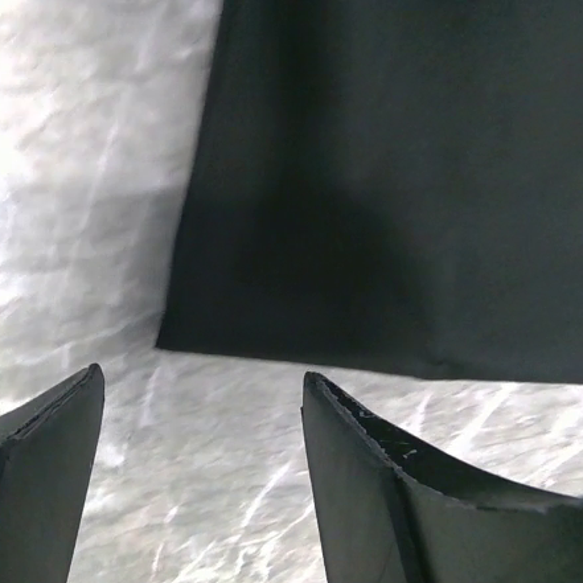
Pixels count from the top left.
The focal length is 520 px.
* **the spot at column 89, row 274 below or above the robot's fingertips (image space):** above
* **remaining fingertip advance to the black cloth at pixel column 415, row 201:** 0.05 meters
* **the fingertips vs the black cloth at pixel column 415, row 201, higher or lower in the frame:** lower
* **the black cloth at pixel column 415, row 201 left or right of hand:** right
